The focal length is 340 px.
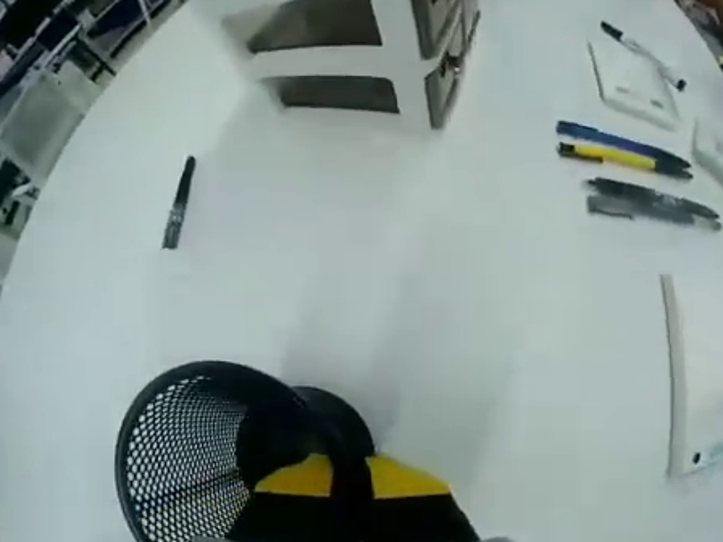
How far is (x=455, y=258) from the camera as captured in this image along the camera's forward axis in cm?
21.5

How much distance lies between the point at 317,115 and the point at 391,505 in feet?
0.989

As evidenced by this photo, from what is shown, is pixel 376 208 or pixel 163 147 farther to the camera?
pixel 163 147

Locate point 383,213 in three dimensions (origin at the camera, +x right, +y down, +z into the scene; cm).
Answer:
(1.5, -4.0, 23.8)

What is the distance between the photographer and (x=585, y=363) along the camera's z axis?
0.172 m

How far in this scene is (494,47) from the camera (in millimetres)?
275

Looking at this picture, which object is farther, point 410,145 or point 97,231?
point 97,231

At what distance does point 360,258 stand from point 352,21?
6.18 inches

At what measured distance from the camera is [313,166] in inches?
10.56

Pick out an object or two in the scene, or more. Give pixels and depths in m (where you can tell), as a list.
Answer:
- black mesh pen cup (188, 452)
- long white strip (675, 371)
- white table (362, 307): 0.219 m

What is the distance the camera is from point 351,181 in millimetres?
254

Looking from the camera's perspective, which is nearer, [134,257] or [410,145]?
[410,145]

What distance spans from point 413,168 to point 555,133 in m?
0.125

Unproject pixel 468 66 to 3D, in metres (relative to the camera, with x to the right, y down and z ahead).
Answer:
(0.102, -0.196, 0.271)

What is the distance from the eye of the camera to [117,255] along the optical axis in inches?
12.04

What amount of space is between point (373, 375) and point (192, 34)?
0.676m

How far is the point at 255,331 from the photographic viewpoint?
23.2cm

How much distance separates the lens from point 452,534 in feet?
0.203
